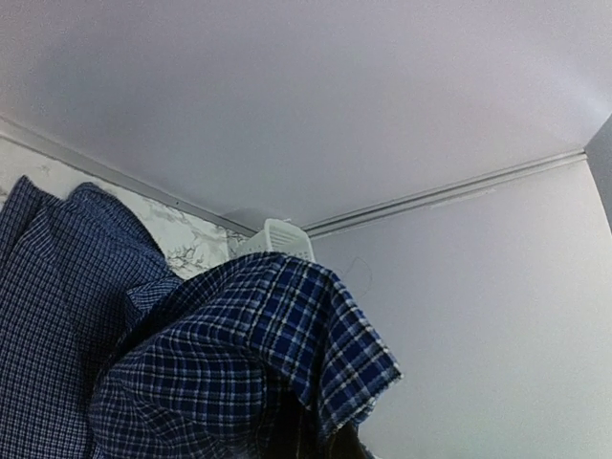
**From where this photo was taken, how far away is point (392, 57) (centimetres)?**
33.5 centimetres, roughly.

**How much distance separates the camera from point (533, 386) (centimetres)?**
About 62.0 centimetres from the camera.

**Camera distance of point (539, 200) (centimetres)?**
I'd say 71.3 centimetres.

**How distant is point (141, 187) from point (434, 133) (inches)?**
My estimate is 19.9 inches.

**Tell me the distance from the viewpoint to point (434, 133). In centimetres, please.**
Roughly 52.1 centimetres.

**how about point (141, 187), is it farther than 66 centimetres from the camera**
no

